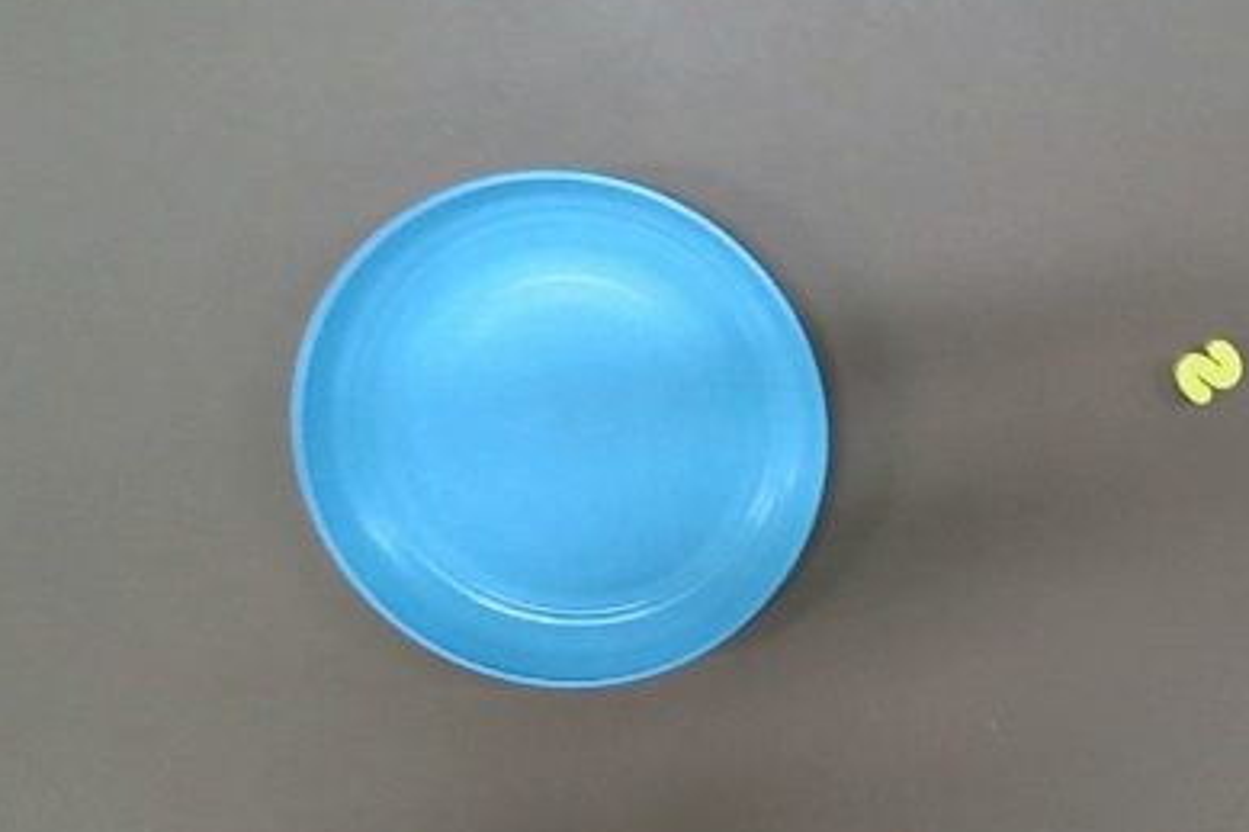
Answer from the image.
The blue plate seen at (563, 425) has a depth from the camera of 48 centimetres.
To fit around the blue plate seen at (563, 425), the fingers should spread 20 centimetres.
